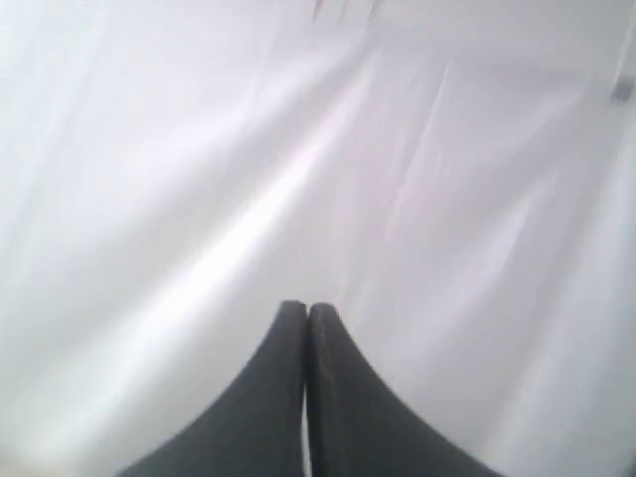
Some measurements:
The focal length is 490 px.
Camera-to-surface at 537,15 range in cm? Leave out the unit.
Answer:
57.8
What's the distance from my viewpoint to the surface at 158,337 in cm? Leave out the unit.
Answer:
62.5
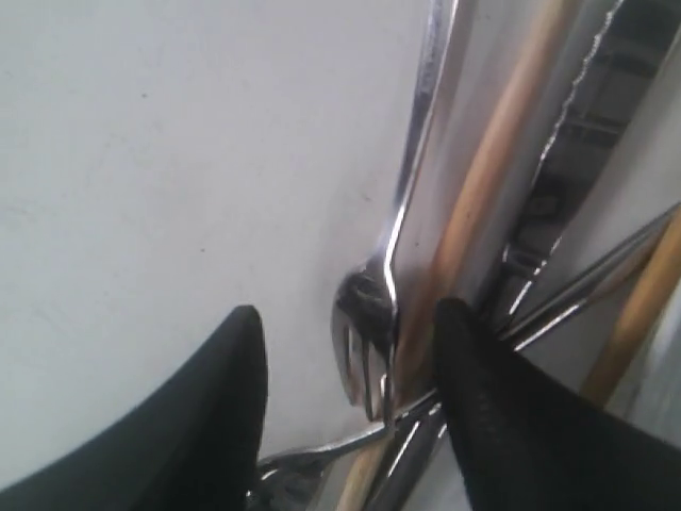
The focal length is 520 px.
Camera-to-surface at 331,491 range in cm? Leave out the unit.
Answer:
15.6
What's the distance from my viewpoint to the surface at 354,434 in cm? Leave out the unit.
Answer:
15.1
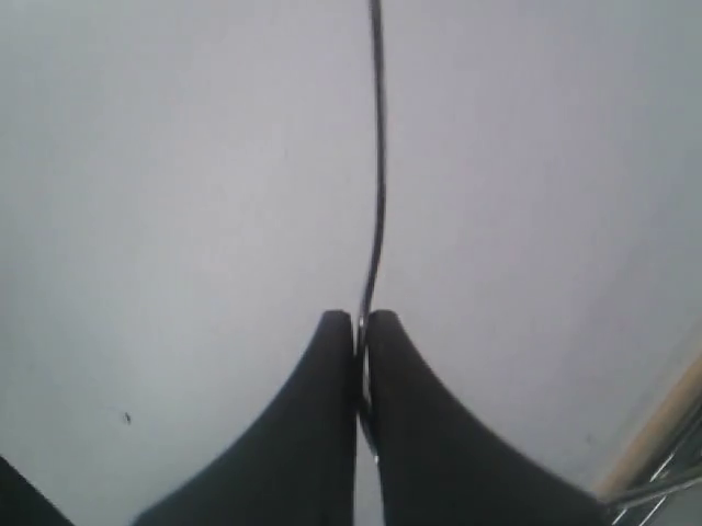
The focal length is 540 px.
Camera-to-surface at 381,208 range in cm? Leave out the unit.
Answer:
22.2
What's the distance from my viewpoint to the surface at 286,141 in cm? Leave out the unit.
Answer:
23.3
